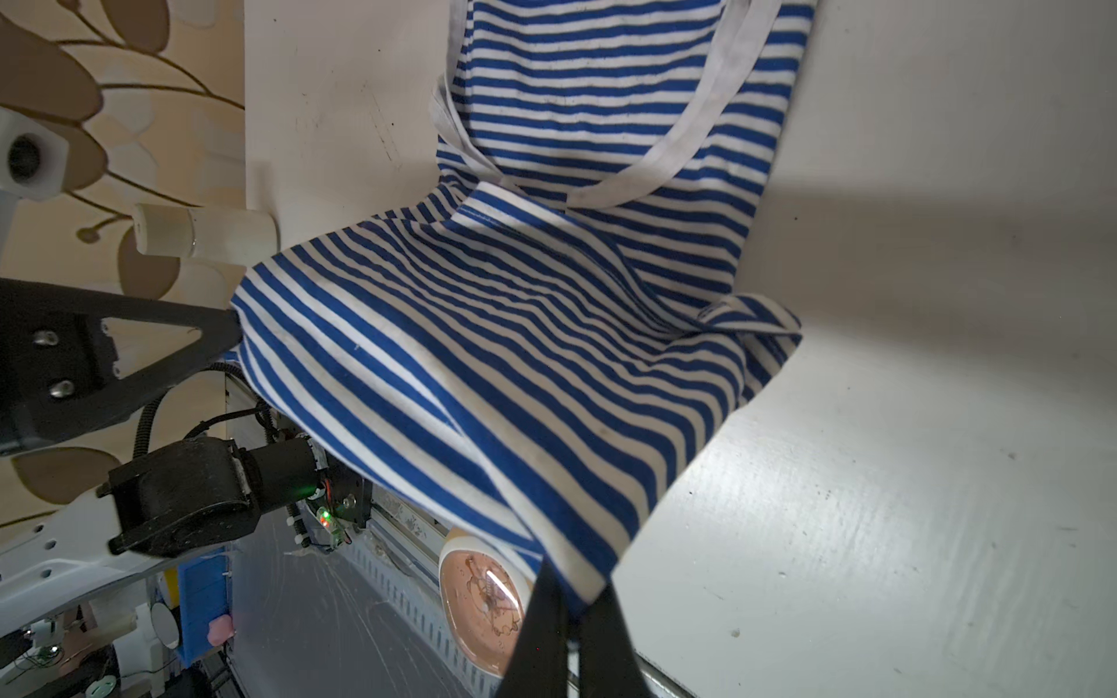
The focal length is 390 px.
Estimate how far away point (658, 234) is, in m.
0.194
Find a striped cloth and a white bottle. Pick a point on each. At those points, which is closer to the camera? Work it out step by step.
Striped cloth: at (513, 345), depth ~ 13.9 cm
White bottle: at (230, 236), depth ~ 44.4 cm
Comparison: 13.9 < 44.4
Closer: striped cloth
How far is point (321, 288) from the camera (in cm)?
16.6
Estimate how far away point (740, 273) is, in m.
0.187
